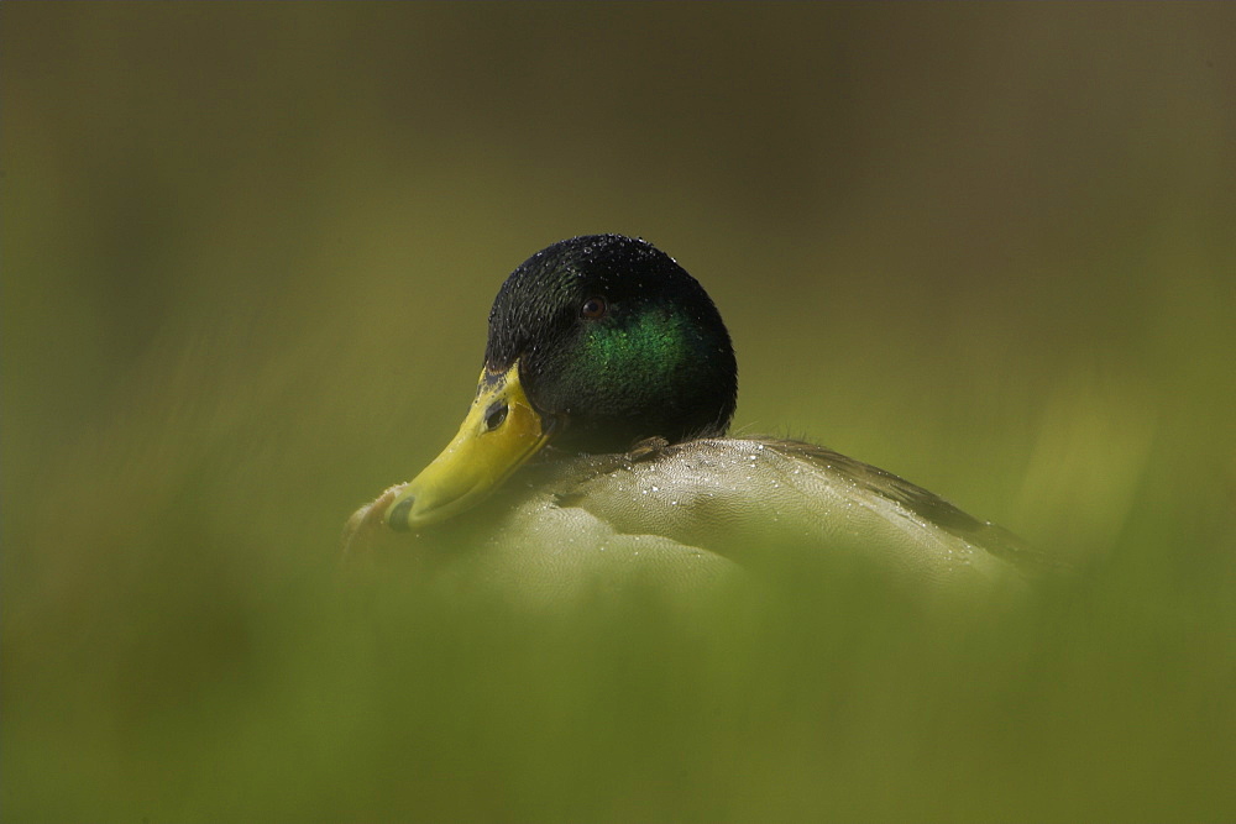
Q: Does the gap between the lens and the spot at (1156,514) exceed 14 centimeters?
a. No
b. Yes
A: b
Q: which is deeper the spot at (1120,649) or the spot at (681,528)
a. the spot at (681,528)
b. the spot at (1120,649)
A: a
Q: Report the point-to-point distance between the mallard duck at (647,447) and the spot at (765,491).
a. 5 centimeters
b. 1 centimeter
c. 2 centimeters
d. 3 centimeters
A: a
Q: I need the actual distance from the spot at (681,528) to the spot at (1156,514), not the on-screen one.
a. 12 centimeters
b. 6 centimeters
c. 3 centimeters
A: a
Q: Tell me if the mallard duck is nearer to the camera than 20 centimeters.
a. Yes
b. No
A: b
